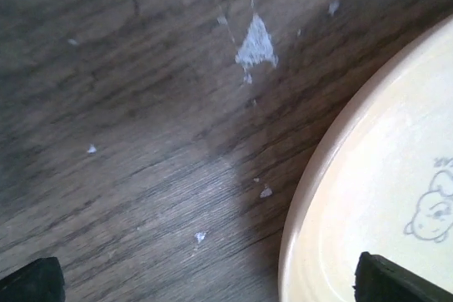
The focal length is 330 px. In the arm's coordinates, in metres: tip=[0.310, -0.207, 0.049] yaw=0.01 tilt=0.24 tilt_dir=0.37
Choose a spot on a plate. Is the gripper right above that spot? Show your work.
Plate: pixel (370, 204)
Going straight down, the gripper lands at: (186, 210)
Gap right in the picture ≈ 0.082 m
Gap up in the picture ≈ -0.006 m
Picture right, in the arm's axes = (cos(yaw), sin(yaw)) = (cos(0.01), sin(0.01)) = (1.000, 0.010)
Picture up, in the arm's axes = (-sin(yaw), cos(yaw)) = (-0.010, 1.000)
Move = gap right × picture right + gap up × picture up = 0.082 × (1.000, 0.010) + (-0.006) × (-0.010, 1.000) = (0.082, -0.005) m
New position = tip + move = (0.310, -0.207) + (0.082, -0.005) = (0.392, -0.212) m
Distance to move = √(0.082² + (-0.005)²) = 0.082 m
Lined up (within 0.02 m)? 0.082 ≥ 0.02, so no
